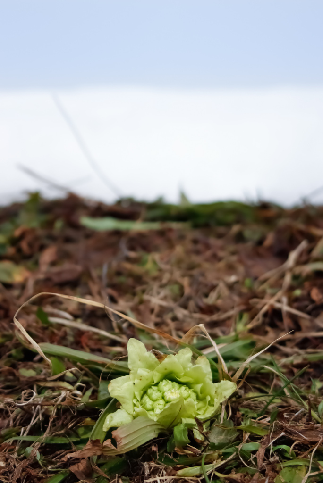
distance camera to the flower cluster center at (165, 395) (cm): 33.4
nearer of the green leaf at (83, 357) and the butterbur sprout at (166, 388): butterbur sprout
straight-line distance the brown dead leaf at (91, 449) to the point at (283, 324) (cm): 19.2
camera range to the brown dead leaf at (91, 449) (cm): 33.2
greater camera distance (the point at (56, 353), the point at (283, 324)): point at (283, 324)
